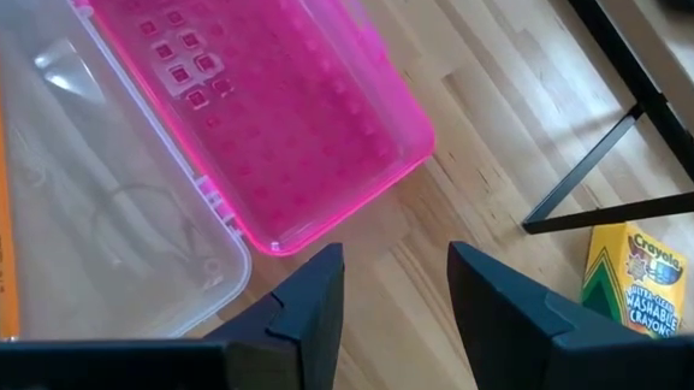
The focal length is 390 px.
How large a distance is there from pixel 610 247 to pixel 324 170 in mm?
234

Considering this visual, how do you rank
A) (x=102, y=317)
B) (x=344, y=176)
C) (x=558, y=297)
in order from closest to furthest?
(x=558, y=297) → (x=102, y=317) → (x=344, y=176)

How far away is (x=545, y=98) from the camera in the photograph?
0.34m

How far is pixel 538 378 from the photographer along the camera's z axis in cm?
6.1

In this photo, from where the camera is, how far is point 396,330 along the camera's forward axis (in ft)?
0.83

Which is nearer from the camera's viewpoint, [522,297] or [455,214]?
[522,297]

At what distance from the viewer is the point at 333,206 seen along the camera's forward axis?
24.9 centimetres

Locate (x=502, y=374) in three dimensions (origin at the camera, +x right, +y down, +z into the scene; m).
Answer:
(0.030, 0.034, 0.074)

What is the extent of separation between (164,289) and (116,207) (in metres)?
0.05

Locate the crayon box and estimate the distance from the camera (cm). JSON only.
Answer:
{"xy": [634, 273], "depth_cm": 28.6}

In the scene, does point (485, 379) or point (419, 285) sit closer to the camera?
point (485, 379)

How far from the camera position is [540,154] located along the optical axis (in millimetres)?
321

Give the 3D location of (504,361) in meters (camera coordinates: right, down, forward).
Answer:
(0.030, 0.031, 0.072)

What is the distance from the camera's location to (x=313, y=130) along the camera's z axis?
10.17 inches

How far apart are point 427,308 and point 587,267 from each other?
148mm

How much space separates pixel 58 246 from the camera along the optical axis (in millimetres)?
207

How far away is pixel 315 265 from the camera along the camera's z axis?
89 millimetres

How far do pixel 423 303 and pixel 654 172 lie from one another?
0.28m
